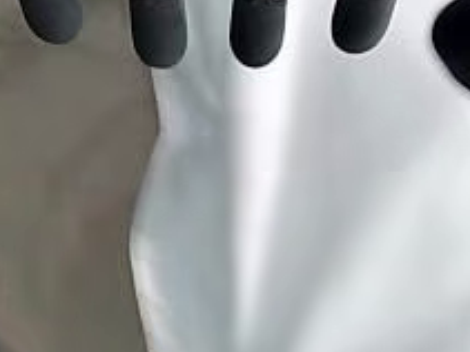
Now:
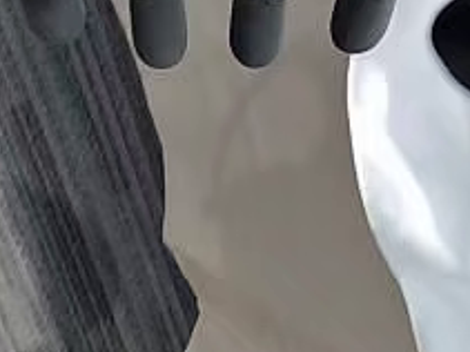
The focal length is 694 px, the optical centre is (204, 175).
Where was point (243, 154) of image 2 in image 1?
[59, 259]
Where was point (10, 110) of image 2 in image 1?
out of view
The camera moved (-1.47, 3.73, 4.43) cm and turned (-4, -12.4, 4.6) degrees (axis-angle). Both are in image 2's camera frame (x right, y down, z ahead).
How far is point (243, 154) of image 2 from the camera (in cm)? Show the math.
Match in image 1: (59, 259)
Lens distortion: small
Without the rotation = (59, 259) rotated by (4, 12.4, -4.6) degrees = (217, 214)
Parallax in y = 214 - 154 = 60 px
Pixels from centre = 214 - 175 = 39 px
Depth = (focal length · move down - pixels from centre · move ahead) / parallax = (694 · 3.73 - 39 · 4.43) / 60 = (2588.62 - 172.77) / 60 = 2415.85 / 60 = 40.3 cm
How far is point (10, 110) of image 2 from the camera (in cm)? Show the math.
Match in image 1: out of view, so can't triangulate
Depth ≈ 65.2 cm
